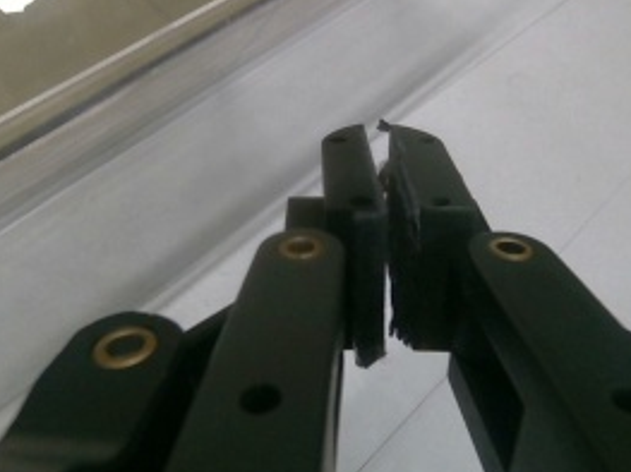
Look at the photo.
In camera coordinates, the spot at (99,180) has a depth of 8.4 inches.
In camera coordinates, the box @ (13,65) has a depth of 9.1 inches.
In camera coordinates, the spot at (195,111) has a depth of 9.1 inches.
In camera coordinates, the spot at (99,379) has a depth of 2.4 inches.
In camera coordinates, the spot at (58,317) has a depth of 7.4 inches.
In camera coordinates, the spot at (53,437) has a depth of 2.1 inches.
